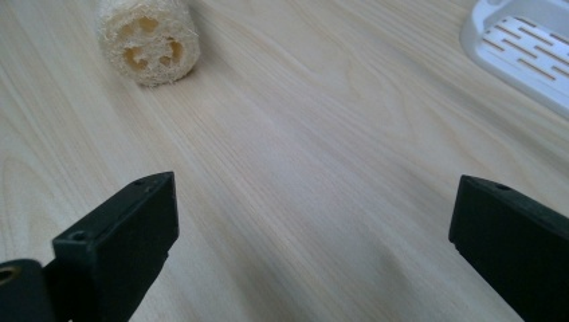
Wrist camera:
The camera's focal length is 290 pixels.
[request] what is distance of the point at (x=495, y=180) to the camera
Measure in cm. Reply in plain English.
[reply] It's about 13.9 cm away.
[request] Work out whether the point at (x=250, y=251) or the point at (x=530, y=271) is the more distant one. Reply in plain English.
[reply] The point at (x=250, y=251) is deeper.
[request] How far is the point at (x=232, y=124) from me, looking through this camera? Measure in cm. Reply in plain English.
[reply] 15.9 cm from the camera.
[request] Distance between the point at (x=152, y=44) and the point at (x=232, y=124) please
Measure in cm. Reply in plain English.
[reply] Looks like 5.7 cm.
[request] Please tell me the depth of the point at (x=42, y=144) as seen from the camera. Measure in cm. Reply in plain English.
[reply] 15.6 cm, roughly.
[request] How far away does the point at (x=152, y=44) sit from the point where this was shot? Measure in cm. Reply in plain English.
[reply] I'd estimate 15.0 cm.
